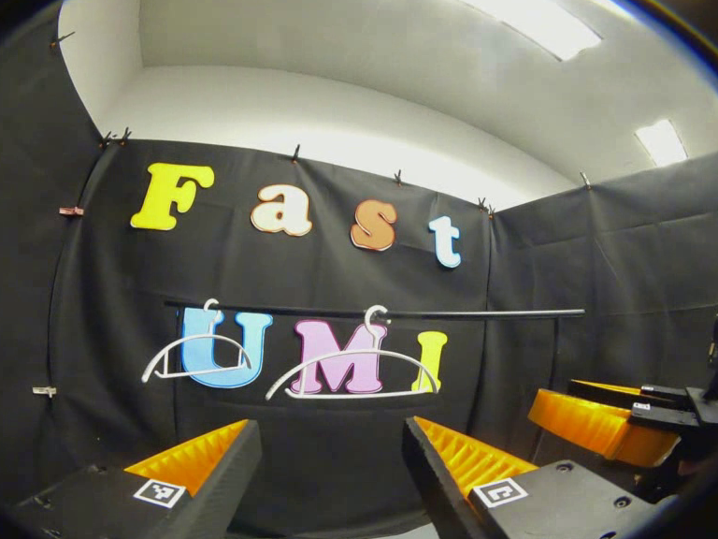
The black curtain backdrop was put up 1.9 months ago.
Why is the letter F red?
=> It's not red, it's yellow-green
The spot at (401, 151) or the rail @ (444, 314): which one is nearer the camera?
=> The rail @ (444, 314).
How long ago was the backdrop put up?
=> 1.9 months ago
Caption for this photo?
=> Robot gripper facing hangers on a rail
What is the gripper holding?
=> Nothing, it's empty
